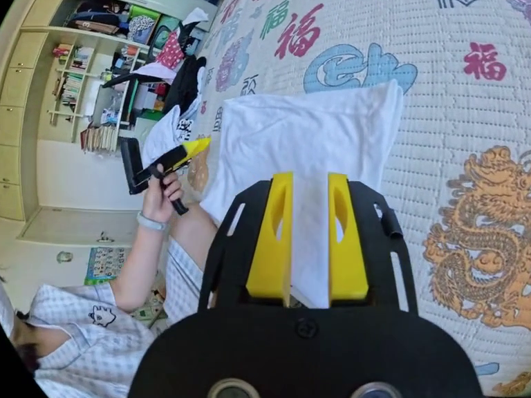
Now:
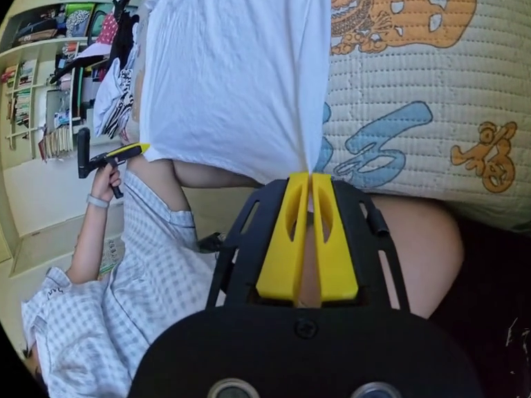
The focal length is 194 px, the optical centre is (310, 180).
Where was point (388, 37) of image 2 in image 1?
[505, 316]
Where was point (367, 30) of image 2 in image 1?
[495, 304]
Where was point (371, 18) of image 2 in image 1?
[504, 294]
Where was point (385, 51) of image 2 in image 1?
[496, 326]
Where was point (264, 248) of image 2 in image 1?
on the gripper
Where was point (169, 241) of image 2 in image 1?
hidden
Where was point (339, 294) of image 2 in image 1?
on the gripper
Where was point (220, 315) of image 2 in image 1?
on the gripper
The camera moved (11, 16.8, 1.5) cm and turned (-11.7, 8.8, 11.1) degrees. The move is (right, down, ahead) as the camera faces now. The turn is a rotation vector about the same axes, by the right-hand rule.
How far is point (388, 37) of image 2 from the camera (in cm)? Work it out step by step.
Match in image 1: (505, 316)
Lens distortion: too large to triangulate
Estimated depth: about 11.5 cm
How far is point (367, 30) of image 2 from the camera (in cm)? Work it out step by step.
Match in image 1: (495, 304)
Lens distortion: too large to triangulate
Estimated depth: about 12.2 cm
